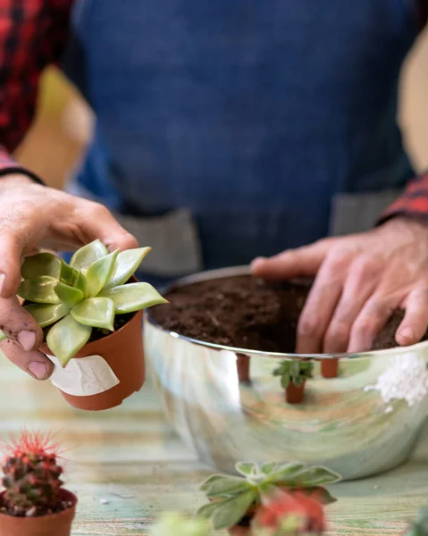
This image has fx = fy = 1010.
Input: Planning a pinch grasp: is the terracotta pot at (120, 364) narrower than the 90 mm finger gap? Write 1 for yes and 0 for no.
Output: 1
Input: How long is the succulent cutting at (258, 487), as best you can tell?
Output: 81 mm or so.
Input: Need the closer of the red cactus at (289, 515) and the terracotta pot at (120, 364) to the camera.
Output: The closer one is the red cactus.
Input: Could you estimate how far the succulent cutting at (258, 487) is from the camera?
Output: Its depth is about 565 mm.
